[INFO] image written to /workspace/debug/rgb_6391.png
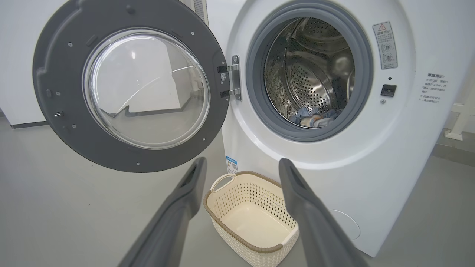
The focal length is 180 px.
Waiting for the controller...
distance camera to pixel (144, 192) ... 80.2 cm
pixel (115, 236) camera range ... 60.4 cm
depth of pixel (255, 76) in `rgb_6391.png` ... 53.7 cm
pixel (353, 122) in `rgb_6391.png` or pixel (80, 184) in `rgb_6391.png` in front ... pixel (353, 122) in `rgb_6391.png`
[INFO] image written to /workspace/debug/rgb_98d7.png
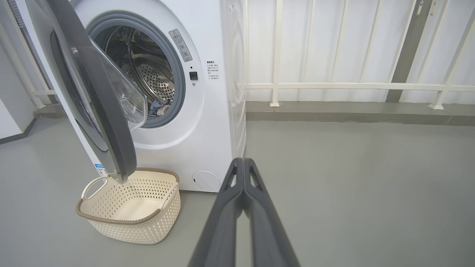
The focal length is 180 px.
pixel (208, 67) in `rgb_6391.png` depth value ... 49.3 cm
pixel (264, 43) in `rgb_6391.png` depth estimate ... 47.2 cm
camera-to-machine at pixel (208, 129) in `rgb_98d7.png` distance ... 54.8 cm
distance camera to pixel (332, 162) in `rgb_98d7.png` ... 83.5 cm
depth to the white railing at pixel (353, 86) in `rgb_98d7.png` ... 115.8 cm
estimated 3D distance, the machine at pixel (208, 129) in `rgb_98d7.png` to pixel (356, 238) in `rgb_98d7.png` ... 53.3 cm
